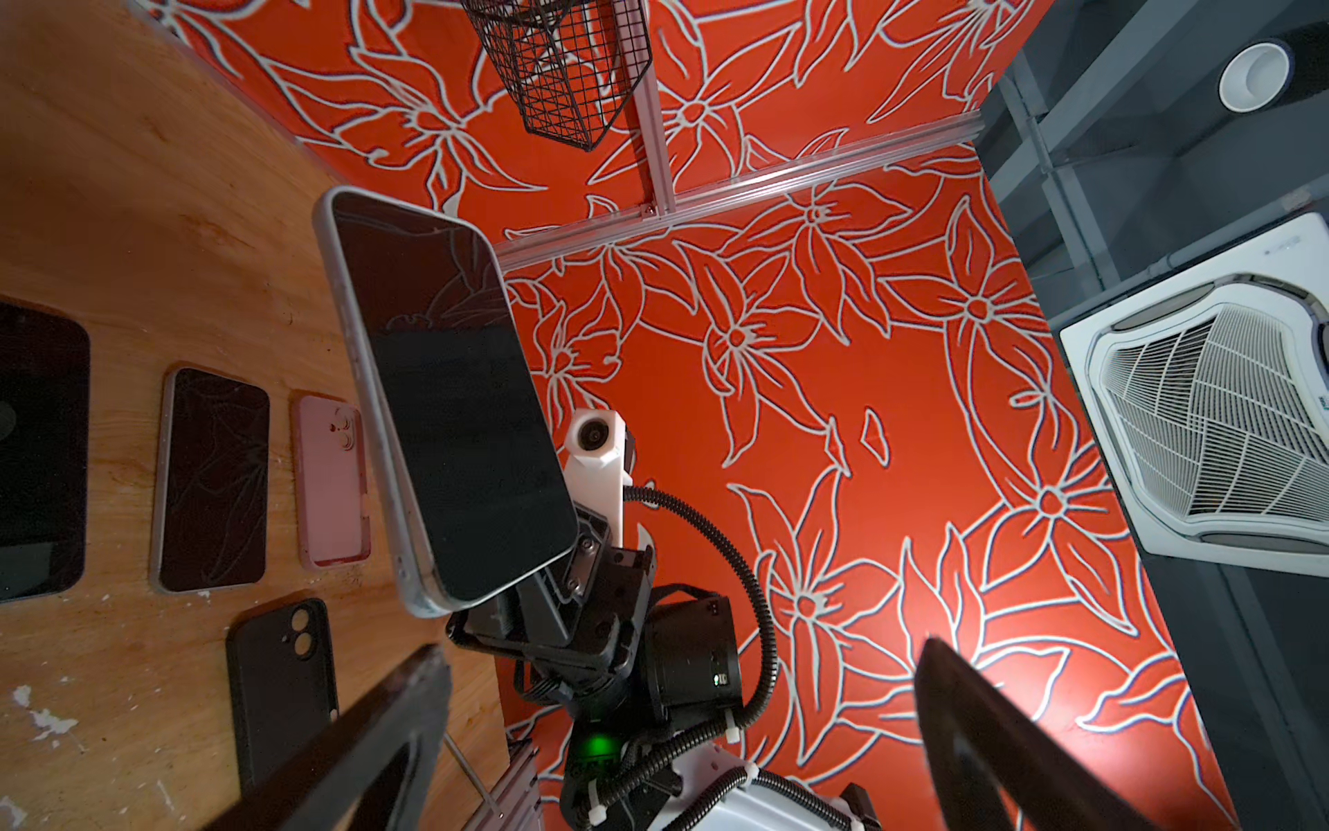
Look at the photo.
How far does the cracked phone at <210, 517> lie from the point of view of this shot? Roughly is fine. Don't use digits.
thirty-three centimetres

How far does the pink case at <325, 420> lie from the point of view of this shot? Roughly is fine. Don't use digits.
forty-five centimetres

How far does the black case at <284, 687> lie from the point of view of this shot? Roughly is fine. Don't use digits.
thirty-six centimetres

